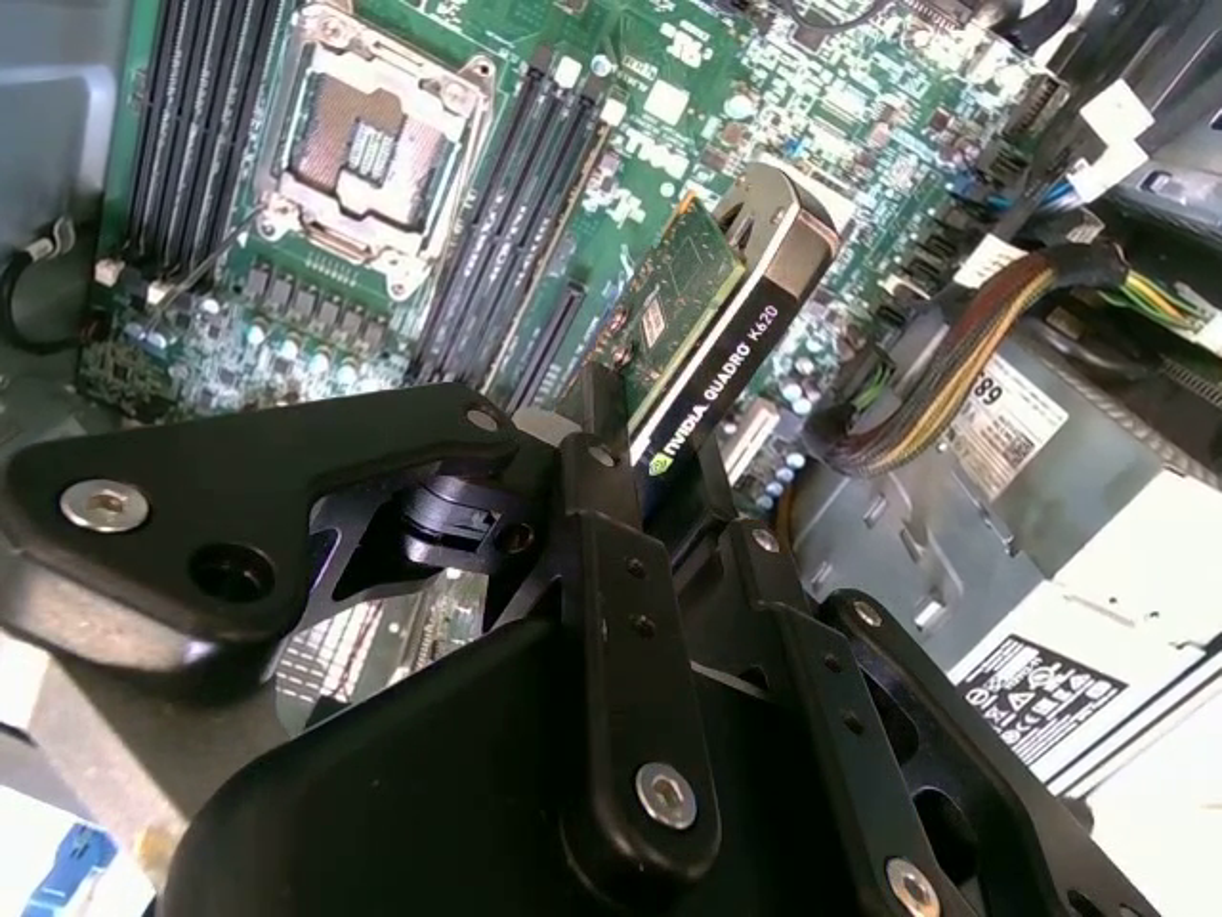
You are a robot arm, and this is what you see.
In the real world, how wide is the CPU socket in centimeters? ~7.8 centimeters.
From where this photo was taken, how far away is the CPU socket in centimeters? ~28.7 centimeters.
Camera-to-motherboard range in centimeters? ~30.0 centimeters.
